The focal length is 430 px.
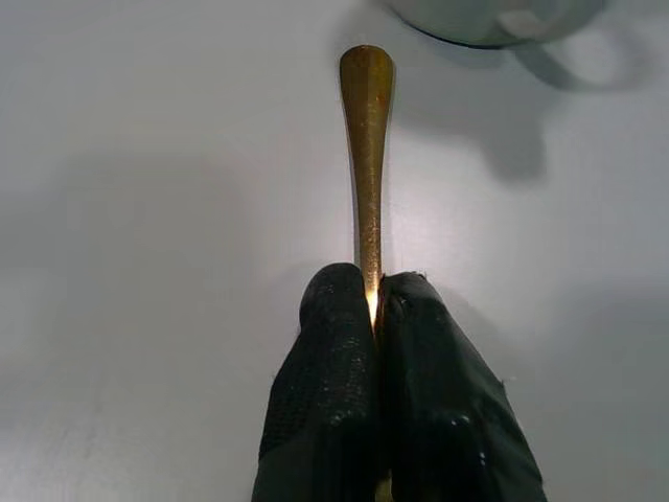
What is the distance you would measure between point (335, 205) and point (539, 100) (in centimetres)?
7.7

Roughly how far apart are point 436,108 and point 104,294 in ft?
0.359

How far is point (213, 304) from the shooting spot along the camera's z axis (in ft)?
0.353

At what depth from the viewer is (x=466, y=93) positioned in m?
0.138

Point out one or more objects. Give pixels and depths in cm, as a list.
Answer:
- gold utensil handle [366,137]: 12.5 cm

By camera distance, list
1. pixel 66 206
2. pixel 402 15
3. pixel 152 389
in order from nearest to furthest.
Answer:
pixel 152 389
pixel 66 206
pixel 402 15

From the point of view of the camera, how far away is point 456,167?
12.5 centimetres

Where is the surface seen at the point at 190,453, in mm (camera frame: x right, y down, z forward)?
(-32, 44, 93)

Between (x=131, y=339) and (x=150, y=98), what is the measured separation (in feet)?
0.257

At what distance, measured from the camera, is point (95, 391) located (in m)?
0.099

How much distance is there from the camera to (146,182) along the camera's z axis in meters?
0.123

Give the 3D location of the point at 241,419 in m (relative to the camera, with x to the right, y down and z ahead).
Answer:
(-0.022, 0.037, 0.095)

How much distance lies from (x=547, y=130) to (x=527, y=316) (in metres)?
0.062

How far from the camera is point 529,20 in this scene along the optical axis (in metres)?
0.125

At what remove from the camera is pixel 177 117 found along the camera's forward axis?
0.439 feet

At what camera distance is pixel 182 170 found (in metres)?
0.125

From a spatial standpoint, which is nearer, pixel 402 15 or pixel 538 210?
pixel 538 210
